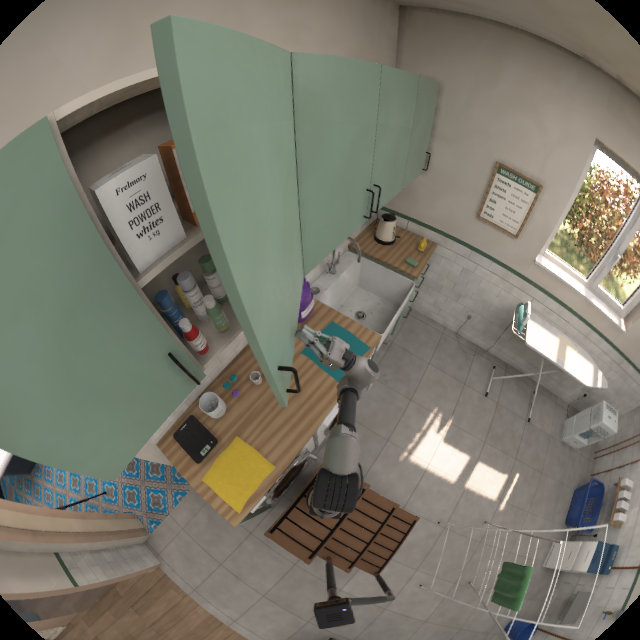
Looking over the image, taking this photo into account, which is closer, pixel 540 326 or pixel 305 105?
pixel 305 105

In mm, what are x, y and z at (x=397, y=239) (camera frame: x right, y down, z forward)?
(643, -668, 1973)

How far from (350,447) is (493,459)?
2.116 meters

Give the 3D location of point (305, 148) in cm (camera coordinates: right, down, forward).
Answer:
(-3.8, -44.9, 56.1)

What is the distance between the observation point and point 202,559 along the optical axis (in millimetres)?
1240

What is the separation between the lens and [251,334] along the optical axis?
347mm

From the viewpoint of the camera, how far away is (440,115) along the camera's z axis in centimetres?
118.3

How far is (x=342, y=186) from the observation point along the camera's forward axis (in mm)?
811

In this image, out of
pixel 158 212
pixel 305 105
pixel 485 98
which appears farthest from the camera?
pixel 485 98

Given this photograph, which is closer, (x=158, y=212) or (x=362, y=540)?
(x=158, y=212)

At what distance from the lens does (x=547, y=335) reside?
143.0cm

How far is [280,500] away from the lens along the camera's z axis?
1.615m

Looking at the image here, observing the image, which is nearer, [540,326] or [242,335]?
[242,335]

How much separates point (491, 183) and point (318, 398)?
1784 millimetres

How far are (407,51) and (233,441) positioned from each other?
8.394 ft

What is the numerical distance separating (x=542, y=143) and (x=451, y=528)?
2.872 m

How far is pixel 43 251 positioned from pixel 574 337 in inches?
118.83

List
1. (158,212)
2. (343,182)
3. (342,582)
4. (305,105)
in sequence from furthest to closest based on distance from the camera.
(342,582), (343,182), (305,105), (158,212)

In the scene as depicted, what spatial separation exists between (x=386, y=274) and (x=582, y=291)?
1715 millimetres

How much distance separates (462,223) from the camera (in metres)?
1.681

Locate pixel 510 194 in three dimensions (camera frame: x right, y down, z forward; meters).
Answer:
(1.314, -0.865, 1.256)

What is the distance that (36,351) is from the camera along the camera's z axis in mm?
227

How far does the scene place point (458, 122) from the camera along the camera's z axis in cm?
114.6
